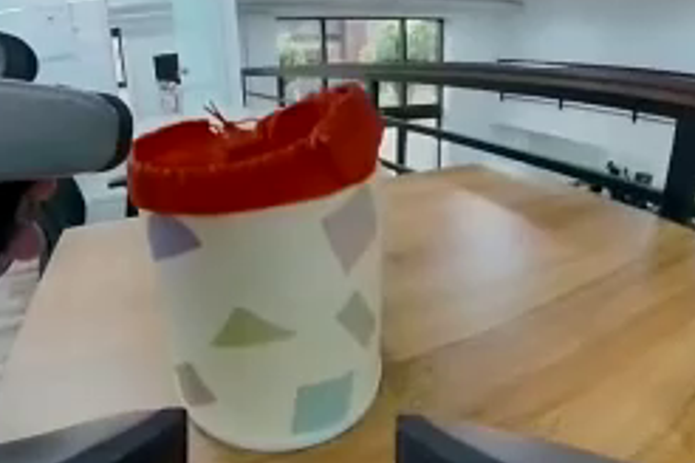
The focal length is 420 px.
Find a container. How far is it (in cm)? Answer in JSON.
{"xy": [255, 266], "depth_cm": 23.7}
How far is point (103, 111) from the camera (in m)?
0.12
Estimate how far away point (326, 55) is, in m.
6.69
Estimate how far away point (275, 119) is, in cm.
33.9
